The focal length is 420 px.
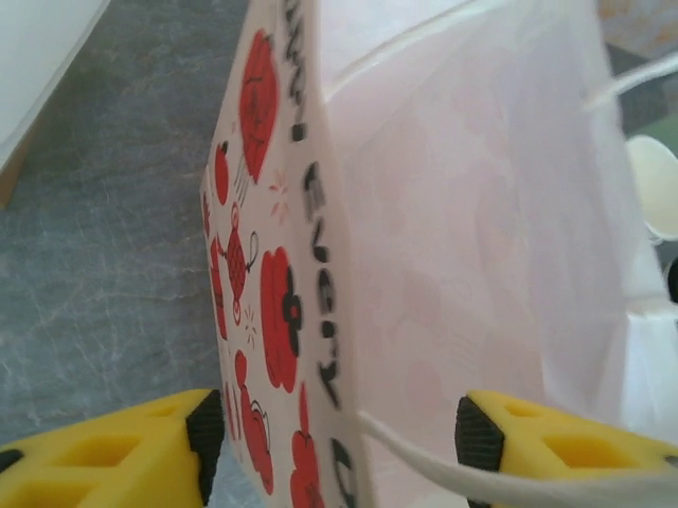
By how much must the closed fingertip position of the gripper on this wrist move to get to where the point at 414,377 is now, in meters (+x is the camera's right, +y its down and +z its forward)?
(0.049, 0.042, 0.166)

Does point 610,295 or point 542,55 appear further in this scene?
point 542,55

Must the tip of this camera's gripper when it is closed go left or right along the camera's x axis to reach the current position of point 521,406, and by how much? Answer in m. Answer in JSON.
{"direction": "right", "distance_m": 0.035}

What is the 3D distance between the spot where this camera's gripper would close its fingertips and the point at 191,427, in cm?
3.2

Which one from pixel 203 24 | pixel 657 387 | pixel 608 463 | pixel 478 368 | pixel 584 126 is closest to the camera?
pixel 608 463

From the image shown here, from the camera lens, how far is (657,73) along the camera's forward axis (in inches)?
27.62

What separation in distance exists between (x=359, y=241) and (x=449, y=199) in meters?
0.095

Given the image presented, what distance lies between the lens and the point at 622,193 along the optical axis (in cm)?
13.6

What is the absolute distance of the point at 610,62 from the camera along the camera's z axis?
0.655 m

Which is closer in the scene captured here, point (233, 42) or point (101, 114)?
point (101, 114)

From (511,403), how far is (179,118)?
1.147 ft

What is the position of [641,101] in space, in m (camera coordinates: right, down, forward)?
(0.493, -0.247, 0.661)

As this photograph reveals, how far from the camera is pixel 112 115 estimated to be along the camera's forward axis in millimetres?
331

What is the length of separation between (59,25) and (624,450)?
0.353 meters

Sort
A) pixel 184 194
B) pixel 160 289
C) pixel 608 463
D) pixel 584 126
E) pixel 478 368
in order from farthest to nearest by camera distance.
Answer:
pixel 184 194
pixel 160 289
pixel 478 368
pixel 584 126
pixel 608 463

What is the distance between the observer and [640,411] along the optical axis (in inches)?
5.11

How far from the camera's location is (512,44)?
0.174 m

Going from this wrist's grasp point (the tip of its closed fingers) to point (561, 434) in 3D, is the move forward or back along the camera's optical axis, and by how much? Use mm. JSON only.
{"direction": "back", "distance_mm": 24}

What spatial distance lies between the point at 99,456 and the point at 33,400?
0.263 meters

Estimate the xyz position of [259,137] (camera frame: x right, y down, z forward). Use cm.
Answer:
(-2.8, -4.4, 15.4)

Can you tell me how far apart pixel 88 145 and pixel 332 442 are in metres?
0.319

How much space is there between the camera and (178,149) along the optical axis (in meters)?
0.347

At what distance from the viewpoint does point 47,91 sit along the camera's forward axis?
0.855 ft

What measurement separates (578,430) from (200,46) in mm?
409

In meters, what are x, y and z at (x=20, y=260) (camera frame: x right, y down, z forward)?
(-0.217, 0.004, 0.286)

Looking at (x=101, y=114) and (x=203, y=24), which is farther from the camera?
(x=203, y=24)

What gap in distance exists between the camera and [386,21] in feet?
0.580
